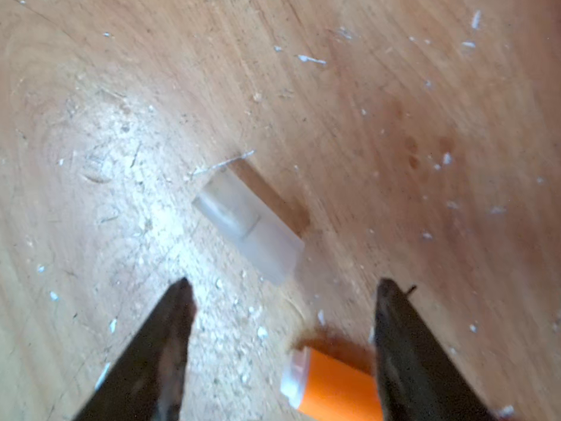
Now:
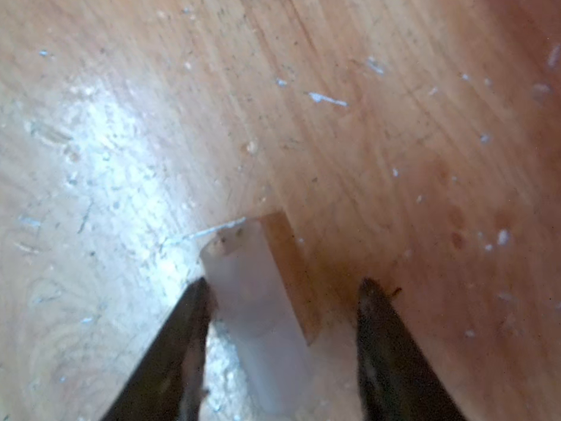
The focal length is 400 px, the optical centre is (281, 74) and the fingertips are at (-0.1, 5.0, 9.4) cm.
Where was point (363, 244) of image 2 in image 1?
[342, 168]
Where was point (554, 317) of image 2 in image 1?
[490, 220]
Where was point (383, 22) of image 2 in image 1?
[349, 2]
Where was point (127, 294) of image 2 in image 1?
[166, 214]
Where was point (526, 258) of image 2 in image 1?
[466, 175]
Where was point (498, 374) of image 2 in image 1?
[451, 267]
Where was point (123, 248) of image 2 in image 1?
[164, 178]
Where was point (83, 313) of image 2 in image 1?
[134, 229]
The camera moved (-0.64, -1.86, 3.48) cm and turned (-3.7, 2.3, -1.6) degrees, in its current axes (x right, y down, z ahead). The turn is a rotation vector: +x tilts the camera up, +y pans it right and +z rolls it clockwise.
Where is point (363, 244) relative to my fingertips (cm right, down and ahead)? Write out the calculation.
Match in image 1: (342, 168)
Lens distortion: small
With the camera's turn undone = (342, 168) rotated by (3.7, -2.3, 1.6) degrees = (323, 142)
Shift in y = 142 - 244 = -102 px
Pixels from centre = 142 - 74 = 68 px
Depth = (focal length * move down - pixels from centre * move ahead) / shift = (400 * (-1.86) - 68 * 3.48) / (-102) = (-744 - 236.64) / (-102) = -980.64 / (-102) = 9.6 cm
Right of the camera ≈ 2.0 cm
Down from the camera ≈ 3.8 cm
From the fingertips = (right, down, depth) - fingertips = (2.0, 3.8, 9.6) - (-0.1, 5.0, 9.4) = (2.1, -1.2, 0.2) cm
Between the fingers? maybe
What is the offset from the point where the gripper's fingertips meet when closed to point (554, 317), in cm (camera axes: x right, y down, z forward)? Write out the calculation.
Match in image 1: (490, 220)
Lens distortion: small
With the camera's turn undone = (490, 220) rotated by (3.7, -2.3, 1.6) degrees = (462, 194)
Shift in y = 194 - 317 = -123 px
Pixels from centre = 194 - 74 = 120 px
Depth = (focal length * move down - pixels from centre * move ahead) / shift = (400 * (-1.86) - 120 * 3.48) / (-123) = (-744 - 417.6) / (-123) = -1161.6 / (-123) = 9.4 cm
Right of the camera ≈ 6.4 cm
Down from the camera ≈ 5.4 cm
From the fingertips = (right, down, depth) - fingertips = (6.4, 5.4, 9.4) - (-0.1, 5.0, 9.4) = (6.5, 0.4, 0.0) cm
Between the fingers? no
